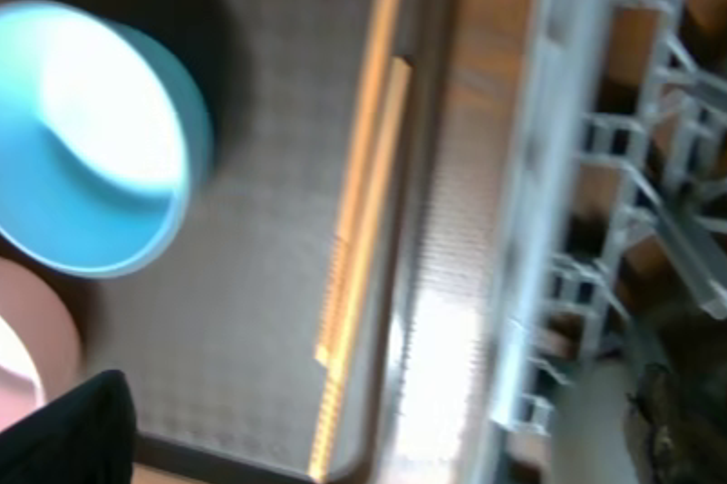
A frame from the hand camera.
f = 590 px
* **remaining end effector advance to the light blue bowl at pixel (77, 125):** 220 mm.
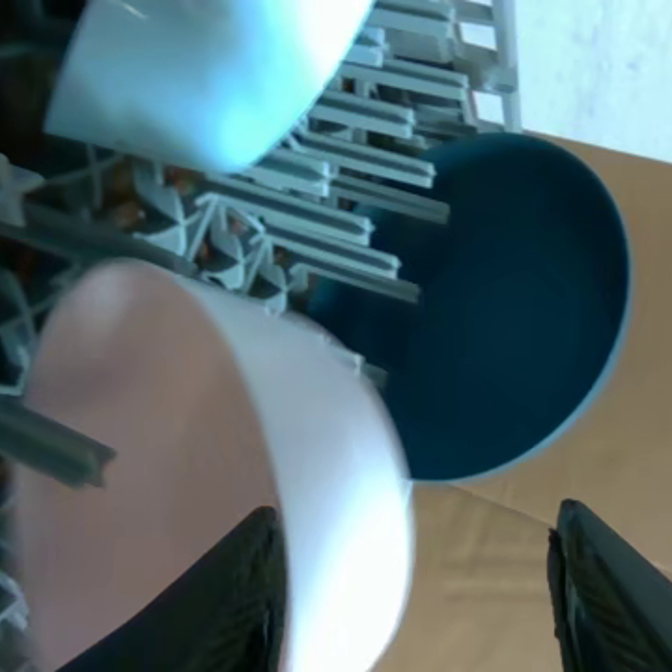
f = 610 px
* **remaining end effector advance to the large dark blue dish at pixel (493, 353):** 231 mm.
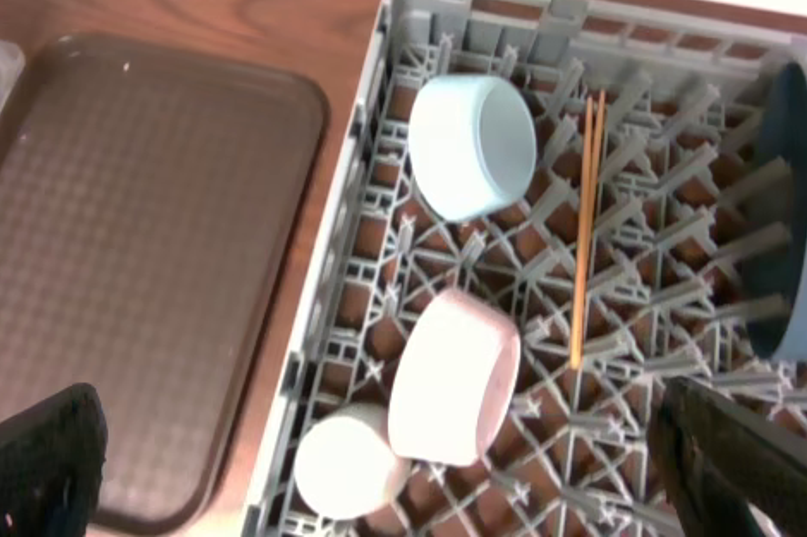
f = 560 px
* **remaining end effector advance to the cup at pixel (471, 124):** 314 mm.
